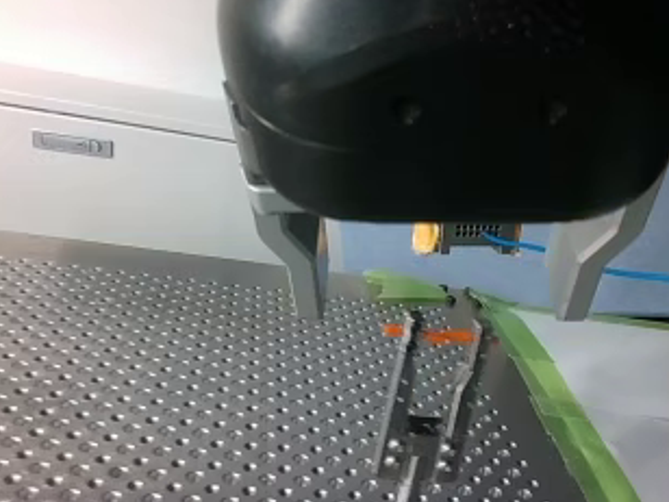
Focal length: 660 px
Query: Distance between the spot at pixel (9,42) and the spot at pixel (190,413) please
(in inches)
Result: Around 41.5 inches, point to point.
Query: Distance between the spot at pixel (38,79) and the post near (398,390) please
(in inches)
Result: Around 44.5 inches, point to point.
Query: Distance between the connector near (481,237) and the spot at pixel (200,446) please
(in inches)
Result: Around 8.2 inches, point to point.
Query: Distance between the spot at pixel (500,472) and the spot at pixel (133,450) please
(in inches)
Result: Around 8.9 inches, point to point.
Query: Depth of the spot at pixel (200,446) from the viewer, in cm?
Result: About 39.9 centimetres from the camera.
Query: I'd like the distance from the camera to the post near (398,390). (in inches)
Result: I'd estimate 8.7 inches.
